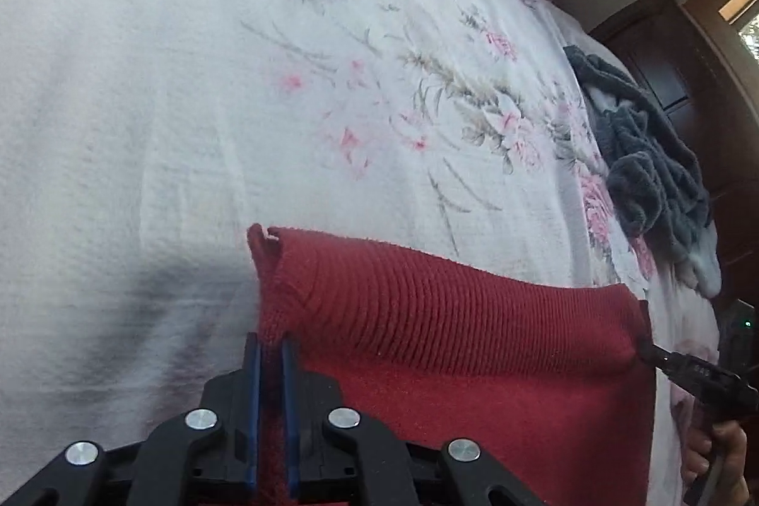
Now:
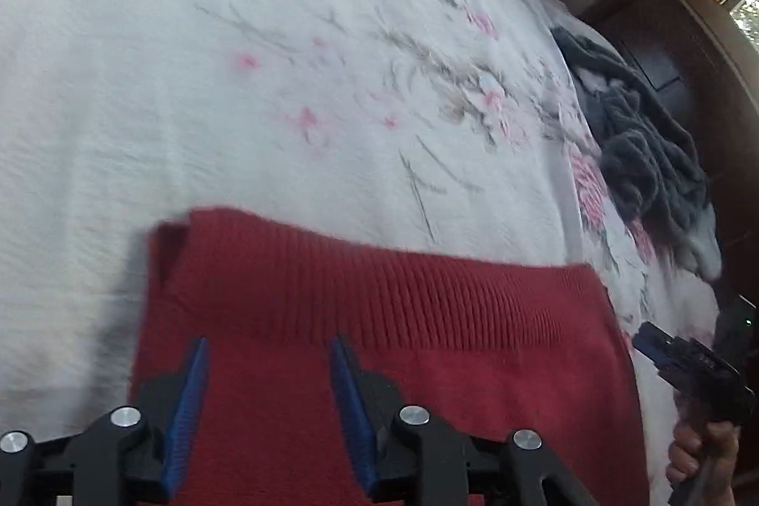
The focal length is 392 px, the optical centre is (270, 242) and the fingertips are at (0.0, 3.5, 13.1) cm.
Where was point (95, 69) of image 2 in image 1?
[152, 82]
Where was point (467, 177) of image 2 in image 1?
[488, 197]
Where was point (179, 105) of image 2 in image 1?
[235, 122]
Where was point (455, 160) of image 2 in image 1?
[477, 181]
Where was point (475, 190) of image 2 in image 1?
[494, 210]
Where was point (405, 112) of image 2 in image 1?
[433, 134]
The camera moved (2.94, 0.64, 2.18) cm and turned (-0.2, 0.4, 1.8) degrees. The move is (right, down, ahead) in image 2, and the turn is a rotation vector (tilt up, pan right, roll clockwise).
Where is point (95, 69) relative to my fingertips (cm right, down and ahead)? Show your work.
In image 1: (152, 82)
Lens distortion: too large to triangulate
Depth ≈ 21.4 cm
Right of the camera ≈ -11.2 cm
Down from the camera ≈ -11.1 cm
From the fingertips = (right, down, depth) - fingertips = (-11.2, -11.1, 21.4) - (0.0, 3.5, 13.1) = (-11.2, -14.6, 8.3) cm
Between the fingers? no
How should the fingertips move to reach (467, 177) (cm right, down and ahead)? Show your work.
In image 1: (488, 197)
Lens distortion: too large to triangulate
Depth ≈ 31.1 cm
Right of the camera ≈ 17.4 cm
Down from the camera ≈ -5.8 cm
From the fingertips = (right, down, depth) - fingertips = (17.4, -5.8, 31.1) - (0.0, 3.5, 13.1) = (17.4, -9.3, 18.0) cm
Between the fingers? no
